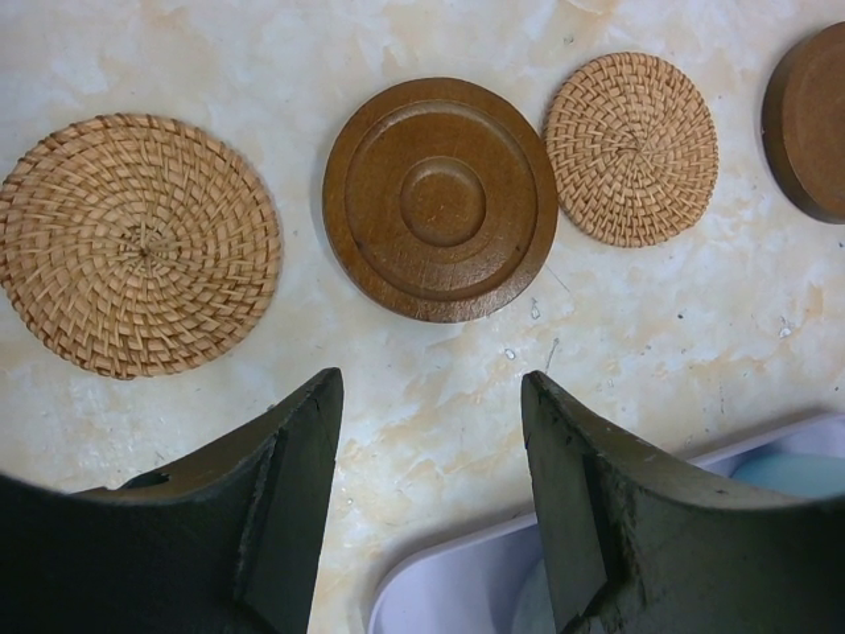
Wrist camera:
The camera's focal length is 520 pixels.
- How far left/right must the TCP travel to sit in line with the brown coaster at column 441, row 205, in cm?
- Right: 0.4 centimeters.
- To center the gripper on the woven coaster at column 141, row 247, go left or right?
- Left.
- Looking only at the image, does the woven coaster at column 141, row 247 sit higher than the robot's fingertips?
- Yes.
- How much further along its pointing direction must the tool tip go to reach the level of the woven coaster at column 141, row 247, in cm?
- 7.3 centimeters.
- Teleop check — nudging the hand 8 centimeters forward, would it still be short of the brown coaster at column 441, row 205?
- Yes.
